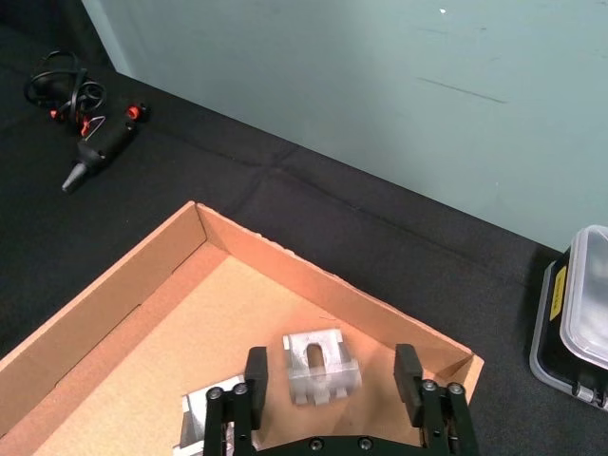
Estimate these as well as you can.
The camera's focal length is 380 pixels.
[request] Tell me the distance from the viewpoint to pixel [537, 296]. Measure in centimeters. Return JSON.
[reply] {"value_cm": 25.9}
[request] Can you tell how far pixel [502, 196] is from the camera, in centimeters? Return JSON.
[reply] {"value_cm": 57.6}
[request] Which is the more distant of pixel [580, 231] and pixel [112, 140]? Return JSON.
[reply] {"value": "pixel [112, 140]"}
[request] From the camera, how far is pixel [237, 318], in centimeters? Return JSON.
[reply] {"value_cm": 24.8}
